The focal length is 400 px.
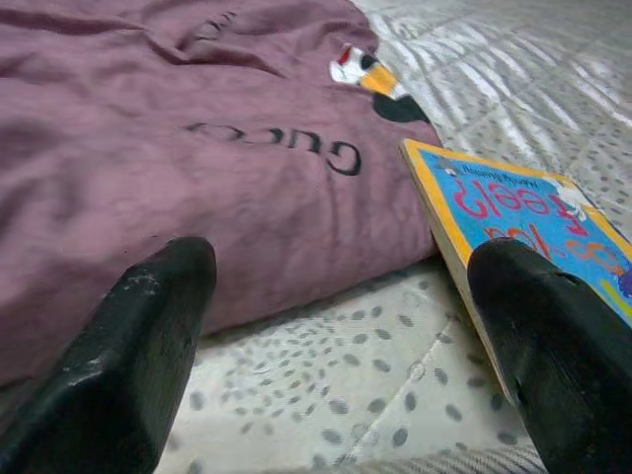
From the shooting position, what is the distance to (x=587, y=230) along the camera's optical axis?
28.5 centimetres

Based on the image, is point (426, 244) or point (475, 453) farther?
point (426, 244)

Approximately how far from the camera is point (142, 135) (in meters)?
0.184

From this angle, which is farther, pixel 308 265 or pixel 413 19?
pixel 413 19

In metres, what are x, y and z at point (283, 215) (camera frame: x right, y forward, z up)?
(-0.016, 0.182, 0.009)

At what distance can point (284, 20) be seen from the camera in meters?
0.425

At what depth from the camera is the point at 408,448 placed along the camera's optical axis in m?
0.166

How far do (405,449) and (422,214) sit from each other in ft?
0.406

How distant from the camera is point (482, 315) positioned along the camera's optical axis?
0.317 ft

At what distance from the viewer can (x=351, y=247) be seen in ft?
0.658

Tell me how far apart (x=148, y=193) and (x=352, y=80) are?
272 millimetres

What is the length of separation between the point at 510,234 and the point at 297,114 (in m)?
0.148

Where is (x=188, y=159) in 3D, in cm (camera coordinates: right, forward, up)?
(-5.8, 17.9, 3.4)

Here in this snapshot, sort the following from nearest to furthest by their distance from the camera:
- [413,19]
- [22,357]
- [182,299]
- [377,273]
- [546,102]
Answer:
[182,299]
[22,357]
[377,273]
[546,102]
[413,19]

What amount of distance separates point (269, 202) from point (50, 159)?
87 millimetres

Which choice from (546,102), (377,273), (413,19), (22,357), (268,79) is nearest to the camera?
(22,357)

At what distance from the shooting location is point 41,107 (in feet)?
0.898

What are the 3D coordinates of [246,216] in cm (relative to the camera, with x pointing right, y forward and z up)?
(-3.1, 17.3, 0.8)

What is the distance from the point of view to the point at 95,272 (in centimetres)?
14.1

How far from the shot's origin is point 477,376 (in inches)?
7.66

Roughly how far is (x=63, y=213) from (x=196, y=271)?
0.087 m

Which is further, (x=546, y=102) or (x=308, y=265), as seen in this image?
(x=546, y=102)

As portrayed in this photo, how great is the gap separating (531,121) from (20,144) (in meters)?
0.431
